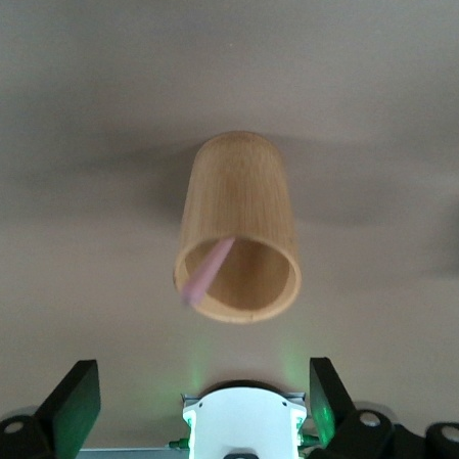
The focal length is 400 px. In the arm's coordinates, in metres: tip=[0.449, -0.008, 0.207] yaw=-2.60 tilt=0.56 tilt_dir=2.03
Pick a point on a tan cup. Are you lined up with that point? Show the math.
Tan cup: at (236, 198)
Going straight down, the gripper lands at: (220, 216)
Gap right in the picture ≈ 0.009 m
Gap up in the picture ≈ 0.000 m
Picture right, in the arm's axes = (cos(yaw), sin(yaw)) = (cos(-2.60), sin(-2.60)) = (-0.857, -0.516)
Picture up, in the arm's axes = (-sin(yaw), cos(yaw)) = (0.516, -0.857)
Move = gap right × picture right + gap up × picture up = 0.009 × (-0.857, -0.516) + 0.000 × (0.516, -0.857) = (-0.008, -0.005) m
New position = tip + move = (0.449, -0.008) + (-0.008, -0.005) = (0.441, -0.013) m
Distance to move = √((-0.008)² + (-0.005)²) = 0.009 m
Lined up (within 0.02 m)? 0.009 < 0.02, so yes
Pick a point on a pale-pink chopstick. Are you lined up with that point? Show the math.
Pale-pink chopstick: at (198, 283)
Going straight down, the gripper lands at: (220, 216)
Gap right in the picture ≈ -0.006 m
Gap up in the picture ≈ 0.007 m (measured parallel to the ground, though from here the point appears below the landing spot)
Picture right, in the arm's axes = (cos(yaw), sin(yaw)) = (cos(-2.60), sin(-2.60)) = (-0.857, -0.516)
Picture up, in the arm's axes = (-sin(yaw), cos(yaw)) = (0.516, -0.857)
Move = gap right × picture right + gap up × picture up = -0.006 × (-0.857, -0.516) + 0.007 × (0.516, -0.857) = (0.009, -0.003) m
New position = tip + move = (0.449, -0.008) + (0.009, -0.003) = (0.458, -0.011) m
Distance to move = √(0.009² + (-0.003)²) = 0.009 m
Lined up (within 0.02 m)? 0.009 < 0.02, so yes
